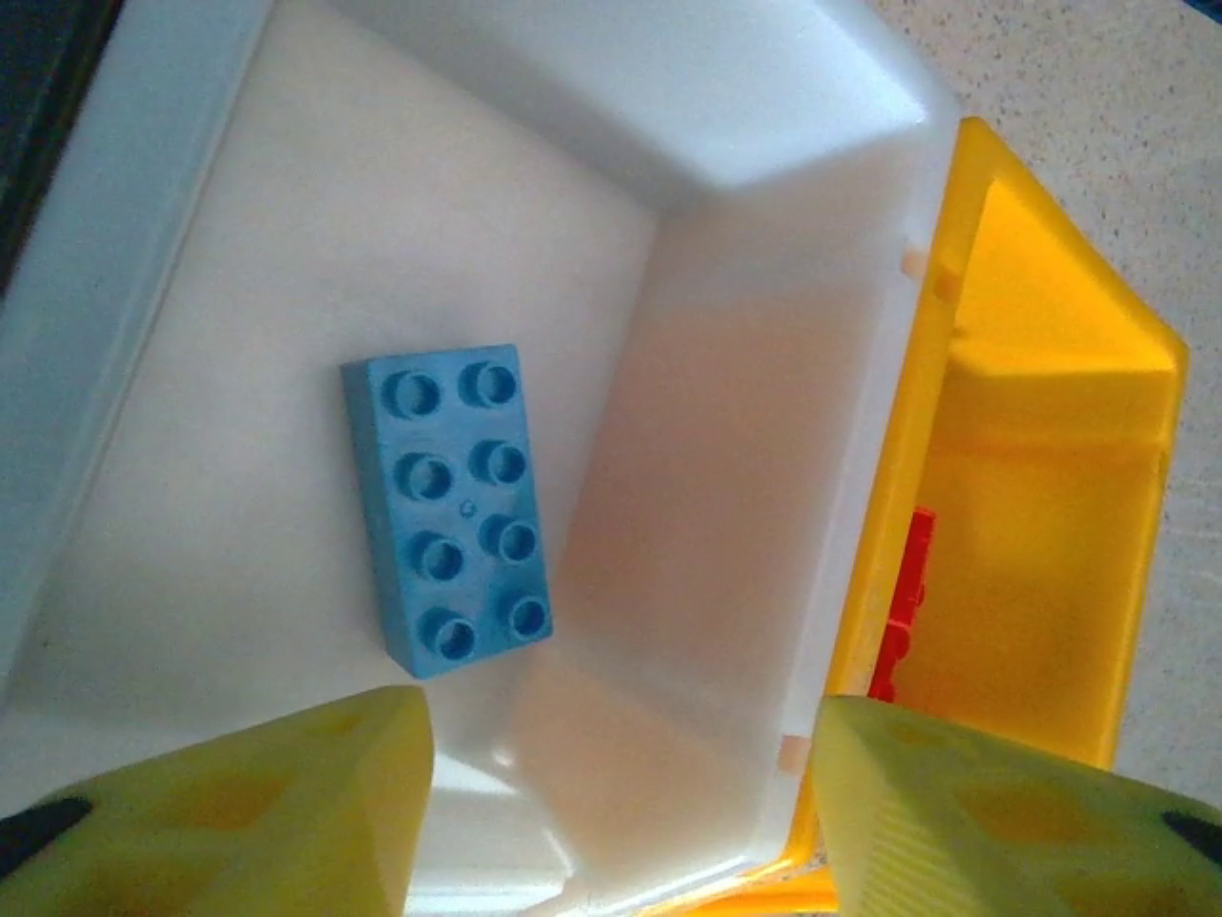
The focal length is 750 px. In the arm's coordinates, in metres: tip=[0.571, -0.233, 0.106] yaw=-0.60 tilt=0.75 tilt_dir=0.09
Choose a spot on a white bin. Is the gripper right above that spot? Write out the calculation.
White bin: pixel (745, 459)
Going straight down, the gripper lands at: (437, 627)
Gap right in the image ≈ 0.050 m
Gap up in the image ≈ 0.033 m
Image right, in the arm's axes = (cos(yaw), sin(yaw)) = (cos(-0.60), sin(-0.60)) = (0.825, -0.565)
Image up, in the arm's axes = (-sin(yaw), cos(yaw)) = (0.565, 0.825)
Move = gap right * image right + gap up * image up = 0.050 * (0.825, -0.565) + 0.033 * (0.565, 0.825) = (0.060, -0.001) m
New position = tip + move = (0.571, -0.233) + (0.060, -0.001) = (0.631, -0.234) m
Distance to move = sqrt(0.060^2 + (-0.001)^2) = 0.060 m
Lined up (within 0.02 m)? 0.060 >= 0.02, so no
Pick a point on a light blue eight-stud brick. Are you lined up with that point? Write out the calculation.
Light blue eight-stud brick: pixel (449, 507)
Going straight down, the gripper lands at: (437, 627)
Gap right in the image ≈ 0.003 m
Gap up in the image ≈ 0.024 m
Image right, in the arm's axes = (cos(yaw), sin(yaw)) = (cos(-0.60), sin(-0.60)) = (0.825, -0.565)
Image up, in the arm's axes = (-sin(yaw), cos(yaw)) = (0.565, 0.825)
Move = gap right * image right + gap up * image up = 0.003 * (0.825, -0.565) + 0.024 * (0.565, 0.825) = (0.016, 0.018) m
New position = tip + move = (0.571, -0.233) + (0.016, 0.018) = (0.587, -0.215) m
Distance to move = sqrt(0.016^2 + 0.018^2) = 0.024 m
Lined up (within 0.02 m)? 0.024 >= 0.02, so no
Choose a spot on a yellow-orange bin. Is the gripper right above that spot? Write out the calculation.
Yellow-orange bin: pixel (1012, 478)
Going straight down, the gripper lands at: (437, 627)
Gap right in the image ≈ 0.175 m
Gap up in the image ≈ 0.026 m
Image right, in the arm's axes = (cos(yaw), sin(yaw)) = (cos(-0.60), sin(-0.60)) = (0.825, -0.565)
Image up, in the arm's axes = (-sin(yaw), cos(yaw)) = (0.565, 0.825)
Move = gap right * image right + gap up * image up = 0.175 * (0.825, -0.565) + 0.026 * (0.565, 0.825) = (0.159, -0.077) m
New position = tip + move = (0.571, -0.233) + (0.159, -0.077) = (0.730, -0.310) m
Distance to move = sqrt(0.159^2 + (-0.077)^2) = 0.177 m
Lined up (within 0.02 m)? 0.177 >= 0.02, so no
